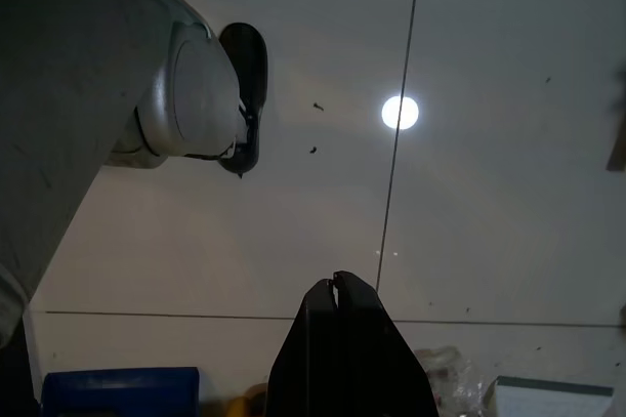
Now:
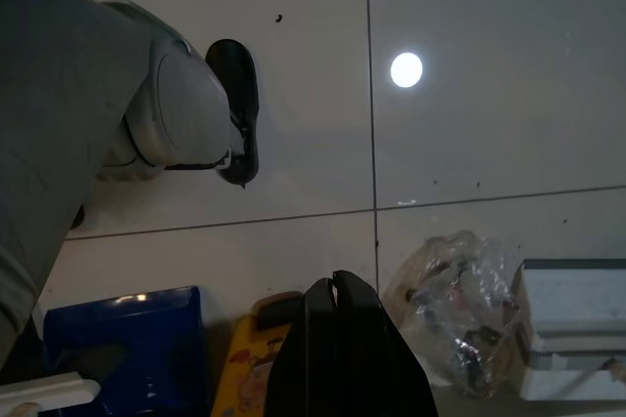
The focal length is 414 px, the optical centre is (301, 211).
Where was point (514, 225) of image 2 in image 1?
[494, 347]
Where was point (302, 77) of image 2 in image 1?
[325, 198]
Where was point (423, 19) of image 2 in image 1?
[441, 164]
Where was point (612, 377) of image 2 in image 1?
out of view
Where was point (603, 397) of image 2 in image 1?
out of view
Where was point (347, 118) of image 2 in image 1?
[360, 238]
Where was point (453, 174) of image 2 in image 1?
[447, 298]
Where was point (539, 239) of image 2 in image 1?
[514, 361]
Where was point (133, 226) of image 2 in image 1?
[144, 308]
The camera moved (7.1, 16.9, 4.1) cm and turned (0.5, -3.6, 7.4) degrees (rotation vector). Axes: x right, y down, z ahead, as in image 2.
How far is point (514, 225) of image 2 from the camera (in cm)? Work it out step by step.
Match in image 1: (494, 347)
Lens distortion: small
With the camera's turn undone = (494, 347) rotated by (-0.5, 3.6, -7.4) degrees = (544, 327)
Parallax in y = 327 − 225 = 102 px
Pixels from centre = 327 − 211 = 116 px
Depth = (focal length × move down − pixels from centre × move ahead) / parallax = (414 × 16.9 − 116 × 4.1) / 102 = (6996.6 − 475.6) / 102 = 6521 / 102 = 63.9 cm
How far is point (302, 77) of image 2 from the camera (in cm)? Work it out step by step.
Match in image 1: (325, 198)
Lens distortion: small
With the camera's turn undone = (325, 198) rotated by (-0.5, 3.6, -7.4) degrees = (349, 197)
Parallax in y = 197 − 77 = 120 px
Pixels from centre = 197 − 211 = -14 px
Depth = (focal length × move down − pixels from centre × move ahead) / parallax = (414 × 16.9 − (-14) × 4.1) / 120 = (6996.6 − (-57.4)) / 120 = 7054 / 120 = 58.8 cm
